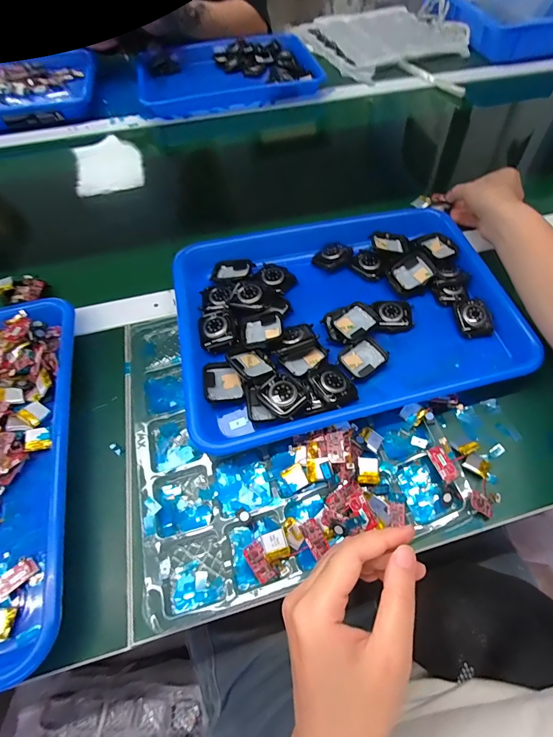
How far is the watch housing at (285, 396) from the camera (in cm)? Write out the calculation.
Opposite edges: (268, 379), (296, 412)
Real size ≈ 3.9 cm
Size in pixels = √((296 − 268)² + (412 − 379)²) = 43 px
Focal length ≈ 360 px
Distance from the camera = focal length × real size ÷ size in pixels = 360 × 3.9 ÷ 43 = 32.7 cm
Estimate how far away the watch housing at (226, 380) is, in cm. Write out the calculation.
Opposite edges: (203, 382), (242, 382)
Real size ≈ 3.6 cm
Size in pixels = 242 − 203 = 39 px
Distance from the camera = focal length × real size ÷ size in pixels = 360 × 3.6 ÷ 39 = 33.2 cm
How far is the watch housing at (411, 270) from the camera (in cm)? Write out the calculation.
Opposite edges: (393, 288), (430, 260)
Real size ≈ 5.0 cm
Size in pixels = √((430 − 393)² + (288 − 260)²) = 46 px
Distance from the camera = focal length × real size ÷ size in pixels = 360 × 5.0 ÷ 46 = 39.1 cm
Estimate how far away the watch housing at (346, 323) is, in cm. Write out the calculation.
Opposite edges: (327, 333), (374, 312)
Real size ≈ 5.2 cm
Size in pixels = √((374 − 327)² + (333 − 312)²) = 51 px
Distance from the camera = focal length × real size ÷ size in pixels = 360 × 5.2 ÷ 51 = 36.7 cm
